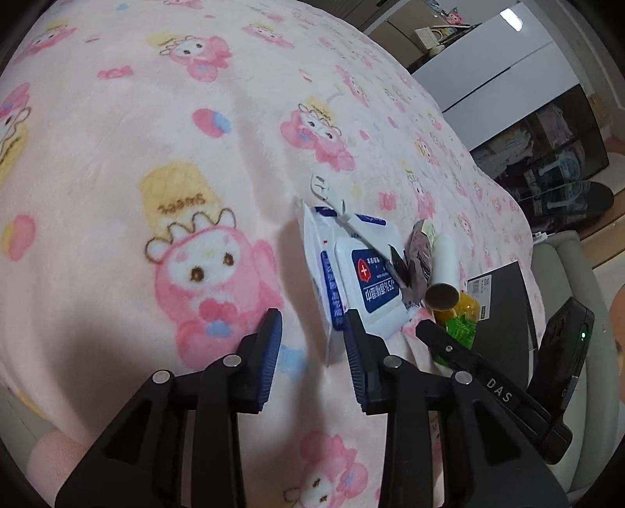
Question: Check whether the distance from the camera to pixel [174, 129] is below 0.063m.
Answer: No

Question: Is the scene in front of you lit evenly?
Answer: No, the lighting is soft and uneven, with shadows on the fabric near your gripper.

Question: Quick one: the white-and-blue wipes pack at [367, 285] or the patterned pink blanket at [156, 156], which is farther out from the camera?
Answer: The white-and-blue wipes pack

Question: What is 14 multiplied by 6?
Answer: 84

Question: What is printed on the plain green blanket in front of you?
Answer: The blanket isn't plain green; it is pale pink with a pattern of cartoon characters.

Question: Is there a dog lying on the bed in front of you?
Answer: No, there isn't.

